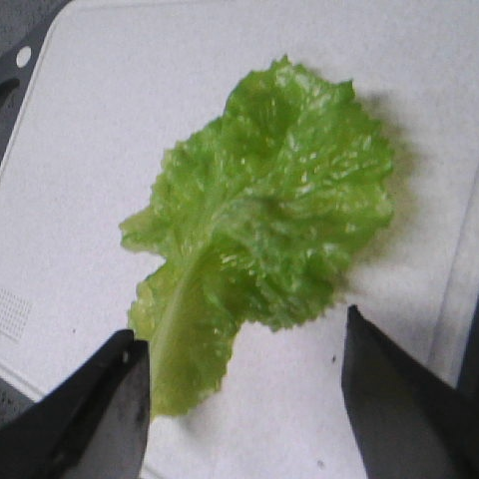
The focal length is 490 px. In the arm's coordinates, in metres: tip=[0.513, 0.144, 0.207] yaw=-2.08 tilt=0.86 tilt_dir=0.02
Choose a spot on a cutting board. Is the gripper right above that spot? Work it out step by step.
Cutting board: pixel (131, 75)
Where the gripper would land: (354, 379)
Error right in the image ≈ -0.114 m
Error up in the image ≈ 0.175 m
Image right, in the arm's axes = (cos(yaw), sin(yaw)) = (cos(-2.08), sin(-2.08)) = (-0.487, -0.873)
Image up, in the arm's axes = (-sin(yaw), cos(yaw)) = (0.873, -0.487)
Move = error right × image right + error up × image up = -0.114 × (-0.487, -0.873) + 0.175 × (0.873, -0.487) = (0.208, 0.014) m
Goal = tip + move = (0.513, 0.144) + (0.208, 0.014) = (0.721, 0.158) m
Distance to move = √(0.208² + 0.014²) = 0.208 m
Lined up (within 0.02 m)? 0.208 ≥ 0.02, so no
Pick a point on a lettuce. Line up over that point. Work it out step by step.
Lettuce: pixel (266, 202)
Where the gripper would land: (354, 379)
Error right in the image ≈ -0.019 m
Error up in the image ≈ 0.065 m
Image right, in the arm's axes = (cos(yaw), sin(yaw)) = (cos(-2.08), sin(-2.08)) = (-0.487, -0.873)
Image up, in the arm's axes = (-sin(yaw), cos(yaw)) = (0.873, -0.487)
Move = error right × image right + error up × image up = -0.019 × (-0.487, -0.873) + 0.065 × (0.873, -0.487) = (0.066, -0.015) m
Goal = tip + move = (0.513, 0.144) + (0.066, -0.015) = (0.579, 0.129) m
Distance to move = √(0.066² + (-0.015)²) = 0.068 m
Lined up before the move (within 0.02 m)? 0.068 ≥ 0.02, so no
